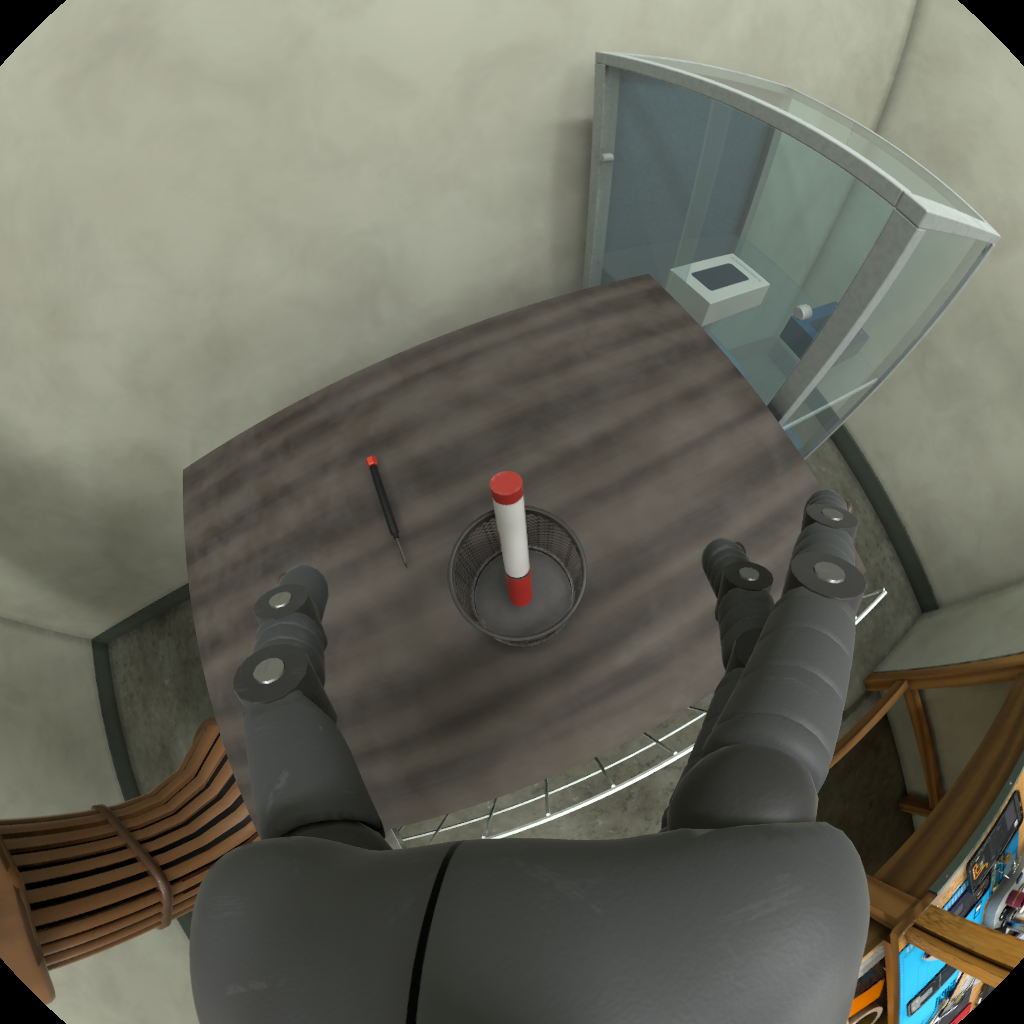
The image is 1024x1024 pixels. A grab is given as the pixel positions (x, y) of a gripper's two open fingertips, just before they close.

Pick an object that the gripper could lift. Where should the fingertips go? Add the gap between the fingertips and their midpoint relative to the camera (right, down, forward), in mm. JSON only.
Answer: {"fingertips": [[487, 542], [542, 489]], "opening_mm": 45, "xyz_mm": [2, 2, 238]}

